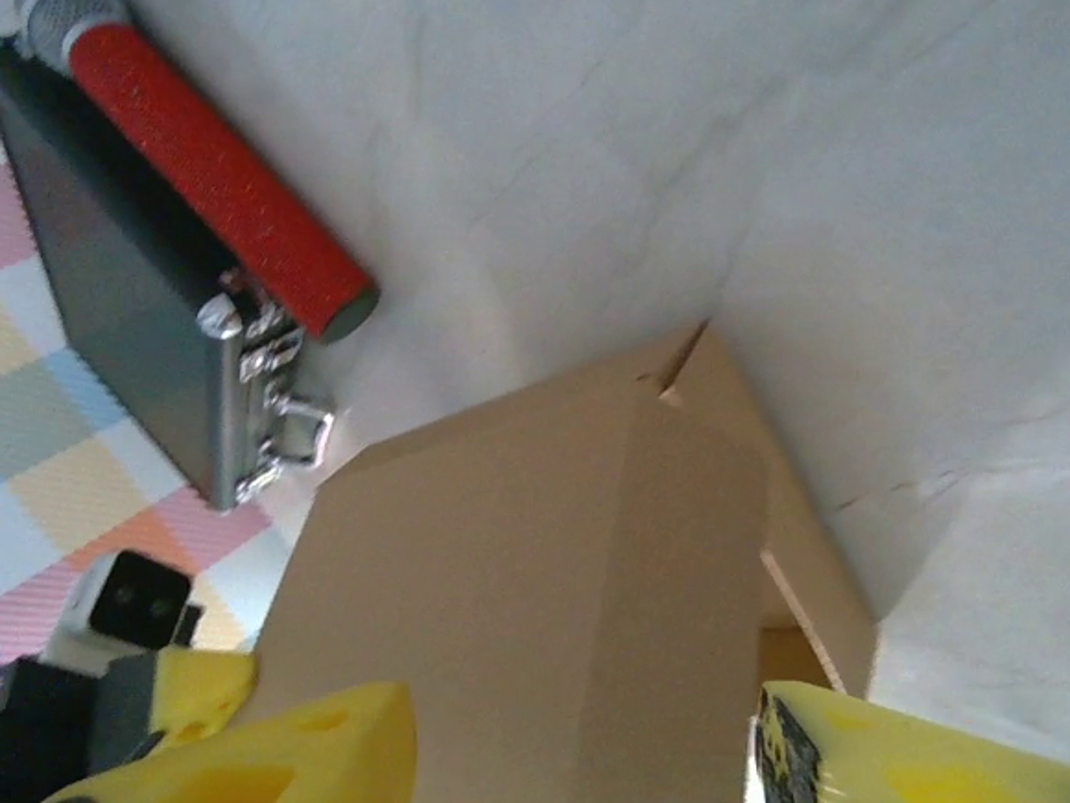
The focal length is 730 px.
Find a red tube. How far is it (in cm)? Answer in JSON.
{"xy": [165, 119], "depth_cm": 35.0}
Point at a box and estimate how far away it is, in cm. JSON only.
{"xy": [558, 558], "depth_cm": 18.3}
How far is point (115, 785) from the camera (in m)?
0.067
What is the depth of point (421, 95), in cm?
27.5
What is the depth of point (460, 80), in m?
0.258
